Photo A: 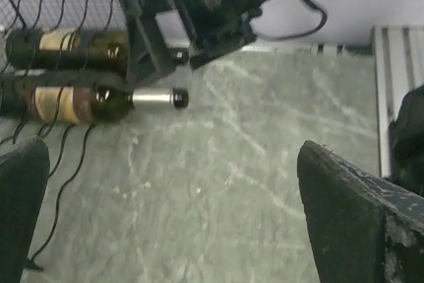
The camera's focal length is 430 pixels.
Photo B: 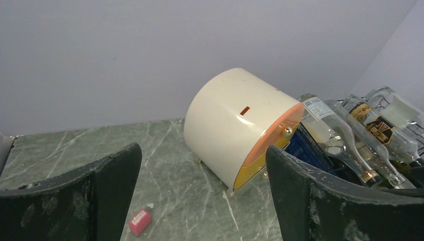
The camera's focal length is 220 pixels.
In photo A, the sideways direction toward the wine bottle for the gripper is left.
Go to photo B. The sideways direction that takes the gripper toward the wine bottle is right.
